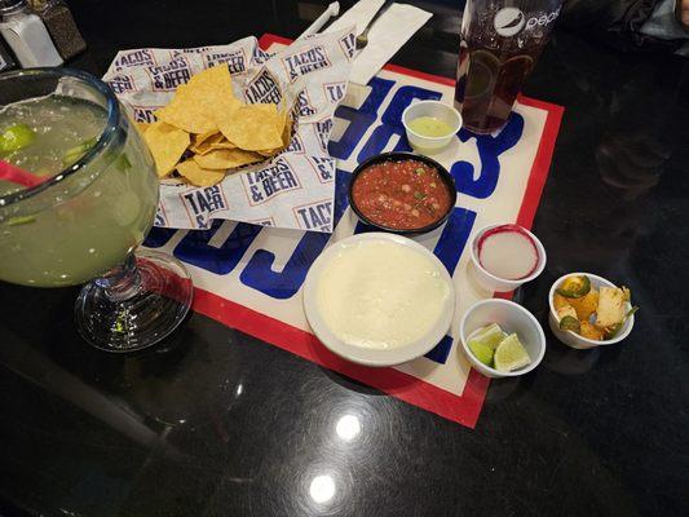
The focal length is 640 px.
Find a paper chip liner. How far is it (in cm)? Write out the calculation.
Position in the image: (254, 82)
Opposite edges: (111, 63), (334, 164)
Size in pixels = sqrt((334 - 111)^2 + (164 - 63)^2) = 245 px
Physical size ≈ 24.7 cm
Depth = focal length * physical size / size in pixels = 640 * 24.7 / 245 = 64.5 cm
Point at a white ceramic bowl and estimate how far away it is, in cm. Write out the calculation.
Position in the image: (366, 352)
Opposite edges: (304, 287), (446, 330)
Size in pixels = sqrt((446 - 304)^2 + (330 - 287)^2) = 148 px
Physical size ≈ 11.5 cm
Depth = focal length * physical size / size in pixels = 640 * 11.5 / 148 = 49.7 cm
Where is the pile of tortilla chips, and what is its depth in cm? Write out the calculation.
Position in the image: (213, 131)
Opposite edges: (144, 138), (288, 120)
Size in pixels = sqrt((288 - 144)^2 + (138 - 120)^2) = 145 px
Physical size ≈ 14.3 cm
Depth = focal length * physical size / size in pixels = 640 * 14.3 / 145 = 63.1 cm
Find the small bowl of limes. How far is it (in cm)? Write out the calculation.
Position in the image: (502, 339)
Opposite edges: (463, 317), (542, 359)
Size in pixels = sqrt((542 - 463)^2 + (359 - 317)^2) = 89 px
Physical size ≈ 7.2 cm
Depth = focal length * physical size / size in pixels = 640 * 7.2 / 89 = 51.8 cm
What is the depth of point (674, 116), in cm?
70.6
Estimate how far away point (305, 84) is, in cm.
65.6
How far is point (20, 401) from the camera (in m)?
0.510
